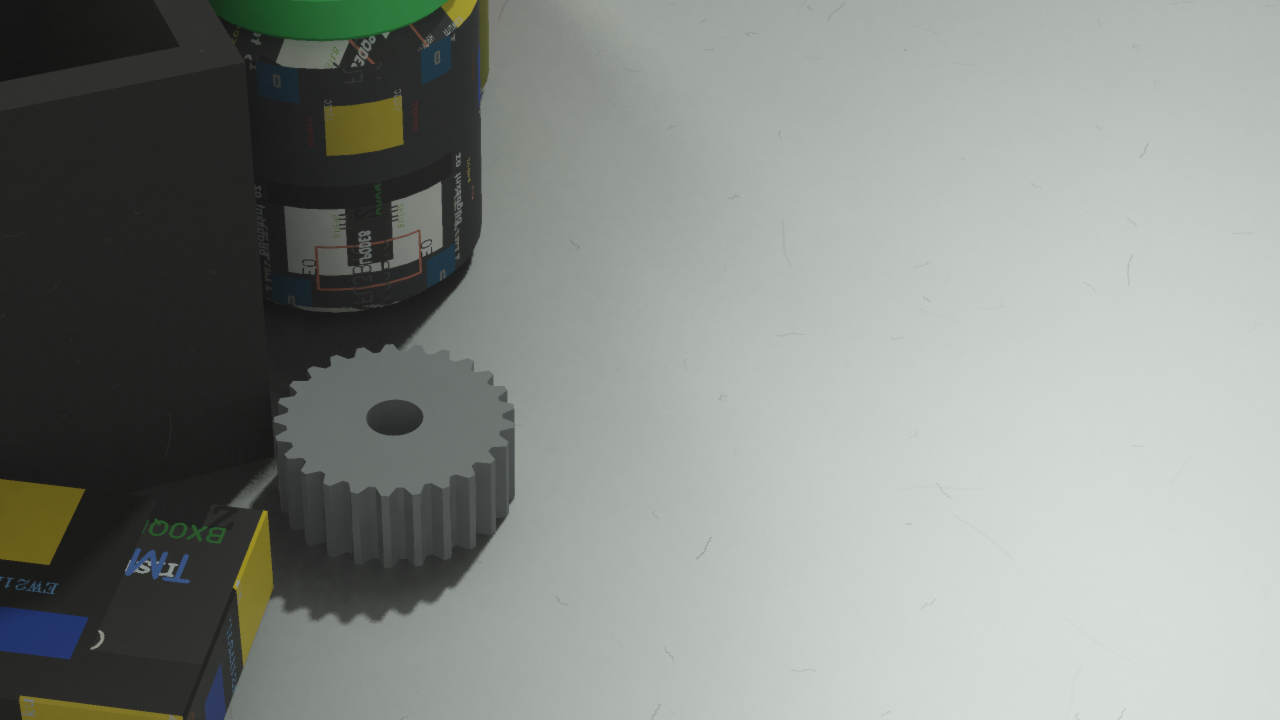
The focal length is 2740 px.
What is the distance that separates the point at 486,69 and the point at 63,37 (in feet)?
0.429

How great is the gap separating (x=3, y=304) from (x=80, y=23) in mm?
137

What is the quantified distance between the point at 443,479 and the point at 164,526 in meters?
0.069

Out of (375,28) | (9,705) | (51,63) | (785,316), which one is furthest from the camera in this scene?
(51,63)

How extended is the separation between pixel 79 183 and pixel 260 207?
102mm

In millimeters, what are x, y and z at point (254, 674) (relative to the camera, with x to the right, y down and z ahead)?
(-91, 75, 648)

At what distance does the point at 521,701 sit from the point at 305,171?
16.5cm

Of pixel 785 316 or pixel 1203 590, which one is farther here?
pixel 785 316

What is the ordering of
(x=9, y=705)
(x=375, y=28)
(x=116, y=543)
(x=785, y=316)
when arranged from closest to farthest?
(x=9, y=705) < (x=116, y=543) < (x=375, y=28) < (x=785, y=316)

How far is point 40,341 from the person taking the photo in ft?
2.165

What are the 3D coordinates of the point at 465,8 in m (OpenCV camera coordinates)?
(-0.046, -0.094, 0.728)

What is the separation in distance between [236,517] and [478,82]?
159mm

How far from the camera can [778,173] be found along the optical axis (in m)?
0.821

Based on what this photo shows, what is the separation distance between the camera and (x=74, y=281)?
2.145 feet

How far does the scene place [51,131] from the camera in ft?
2.057

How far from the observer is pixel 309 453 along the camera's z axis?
67.6cm

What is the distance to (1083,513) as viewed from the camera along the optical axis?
2.302 feet

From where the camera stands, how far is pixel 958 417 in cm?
73.1

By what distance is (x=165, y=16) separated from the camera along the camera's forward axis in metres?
0.653

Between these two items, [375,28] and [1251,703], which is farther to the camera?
[375,28]

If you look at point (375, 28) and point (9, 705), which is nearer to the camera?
point (9, 705)

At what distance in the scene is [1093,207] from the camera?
2.660 ft

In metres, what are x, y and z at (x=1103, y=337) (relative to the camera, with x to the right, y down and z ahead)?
(0.129, -0.006, 0.761)
